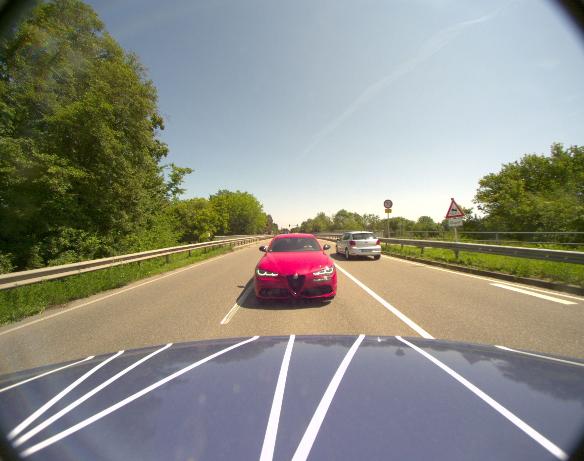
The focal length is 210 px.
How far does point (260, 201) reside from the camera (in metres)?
68.0

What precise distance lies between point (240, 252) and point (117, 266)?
1105 cm

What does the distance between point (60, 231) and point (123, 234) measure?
2.91m

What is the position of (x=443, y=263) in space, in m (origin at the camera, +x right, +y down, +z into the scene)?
(6.14, 1.26, 8.36)

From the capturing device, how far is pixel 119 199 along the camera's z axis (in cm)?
1000

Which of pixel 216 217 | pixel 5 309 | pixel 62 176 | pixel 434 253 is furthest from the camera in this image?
pixel 216 217

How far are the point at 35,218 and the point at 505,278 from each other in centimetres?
1549

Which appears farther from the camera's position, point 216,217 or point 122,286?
point 216,217

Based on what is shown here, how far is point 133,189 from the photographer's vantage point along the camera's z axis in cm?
921

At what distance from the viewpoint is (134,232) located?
10874 millimetres

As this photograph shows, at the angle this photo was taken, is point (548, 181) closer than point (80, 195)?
No

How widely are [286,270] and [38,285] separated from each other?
5497mm

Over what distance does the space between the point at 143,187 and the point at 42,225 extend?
616cm

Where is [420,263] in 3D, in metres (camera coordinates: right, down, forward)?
(5.66, 1.35, 9.13)

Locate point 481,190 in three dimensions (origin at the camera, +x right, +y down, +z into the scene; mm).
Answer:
(24237, -5395, 26331)

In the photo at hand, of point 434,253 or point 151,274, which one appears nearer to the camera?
point 151,274

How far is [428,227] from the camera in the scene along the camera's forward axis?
244ft

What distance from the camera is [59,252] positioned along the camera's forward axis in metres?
7.82

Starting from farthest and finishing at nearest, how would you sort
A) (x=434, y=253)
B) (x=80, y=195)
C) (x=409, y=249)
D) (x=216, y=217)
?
1. (x=216, y=217)
2. (x=409, y=249)
3. (x=434, y=253)
4. (x=80, y=195)

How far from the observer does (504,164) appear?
24.9 metres

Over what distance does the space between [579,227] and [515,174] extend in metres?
11.0

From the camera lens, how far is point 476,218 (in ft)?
77.9

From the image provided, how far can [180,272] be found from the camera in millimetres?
8944
